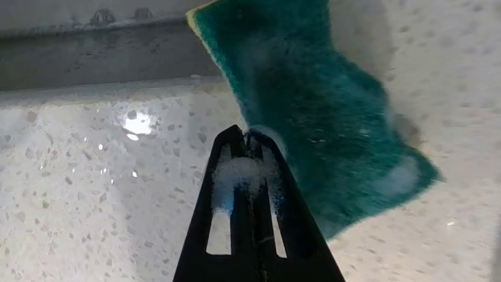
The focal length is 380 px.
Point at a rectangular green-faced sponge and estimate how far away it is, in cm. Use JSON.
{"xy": [306, 90], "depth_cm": 12.5}
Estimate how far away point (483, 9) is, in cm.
12.3
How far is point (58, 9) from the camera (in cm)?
35.7
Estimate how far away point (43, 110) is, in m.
0.154
